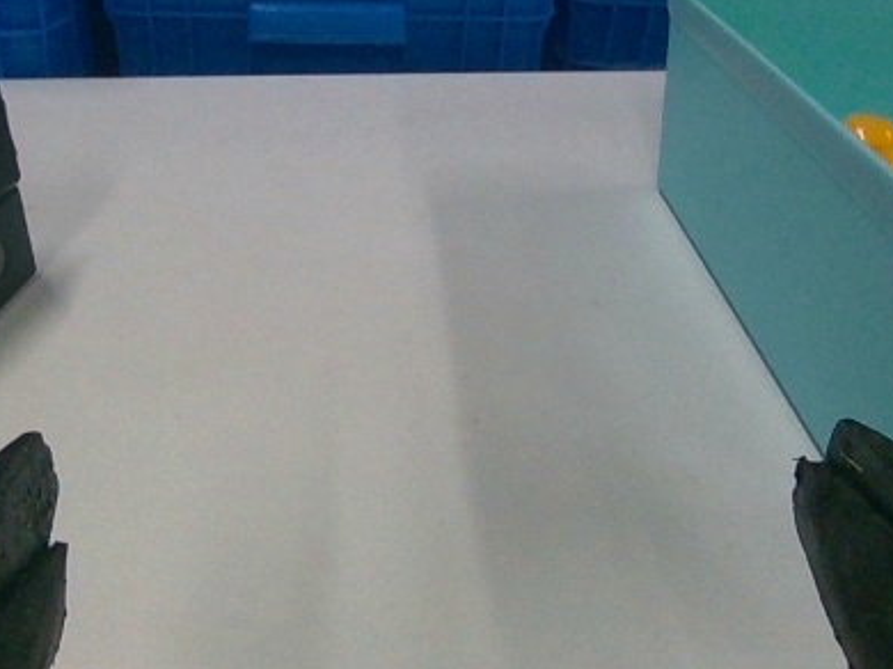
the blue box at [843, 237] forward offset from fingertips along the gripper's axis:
15.2 cm
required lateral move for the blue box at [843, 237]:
right
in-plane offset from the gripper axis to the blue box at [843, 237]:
13.0 cm right / 6.4 cm down
